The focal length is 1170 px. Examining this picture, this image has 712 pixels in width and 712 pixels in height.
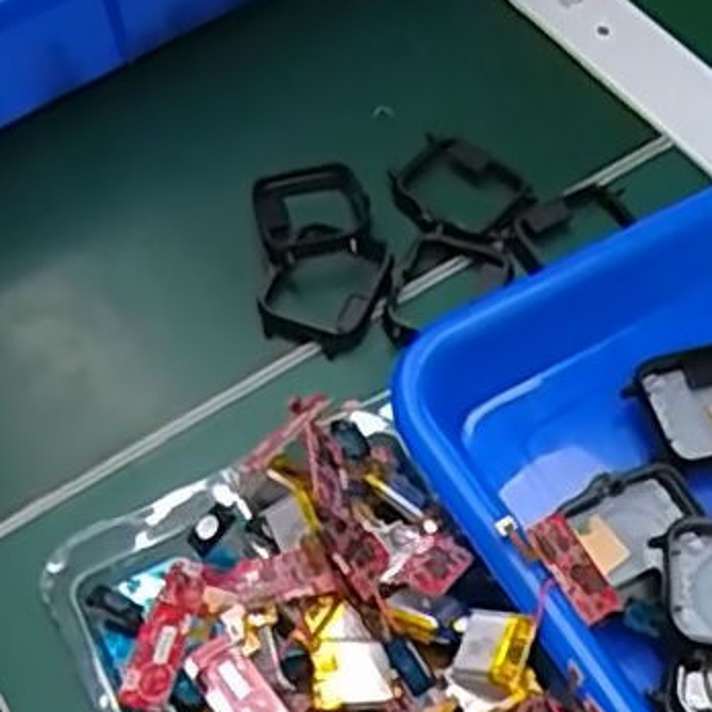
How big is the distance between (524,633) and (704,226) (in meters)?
0.147

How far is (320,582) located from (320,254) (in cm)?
12.5

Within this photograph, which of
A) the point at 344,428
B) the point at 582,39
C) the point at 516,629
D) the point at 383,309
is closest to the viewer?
the point at 516,629

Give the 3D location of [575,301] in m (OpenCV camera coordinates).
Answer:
(0.066, -0.016, 0.349)

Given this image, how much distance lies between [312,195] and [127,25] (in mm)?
93

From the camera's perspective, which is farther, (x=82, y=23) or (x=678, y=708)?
(x=82, y=23)

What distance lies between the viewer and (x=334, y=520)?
0.302 m

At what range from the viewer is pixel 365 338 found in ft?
1.255

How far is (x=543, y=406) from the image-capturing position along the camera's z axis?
0.353 meters

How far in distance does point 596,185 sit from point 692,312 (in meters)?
0.069

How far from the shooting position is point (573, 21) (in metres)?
0.471

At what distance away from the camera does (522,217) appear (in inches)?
15.76

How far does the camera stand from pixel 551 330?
1.143ft

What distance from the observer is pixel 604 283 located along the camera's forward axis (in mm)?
351

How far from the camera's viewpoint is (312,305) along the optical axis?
38.8 cm

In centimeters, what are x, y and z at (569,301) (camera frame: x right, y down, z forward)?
(6.4, -1.6, 34.8)

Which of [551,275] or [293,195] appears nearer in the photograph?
[551,275]

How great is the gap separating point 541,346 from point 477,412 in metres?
0.029

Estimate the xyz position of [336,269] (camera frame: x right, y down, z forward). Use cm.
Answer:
(-0.6, -2.9, 39.1)

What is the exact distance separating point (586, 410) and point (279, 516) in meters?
0.101

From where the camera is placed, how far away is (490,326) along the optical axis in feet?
1.114

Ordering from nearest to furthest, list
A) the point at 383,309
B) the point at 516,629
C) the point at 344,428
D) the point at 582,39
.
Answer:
the point at 516,629 < the point at 344,428 < the point at 383,309 < the point at 582,39
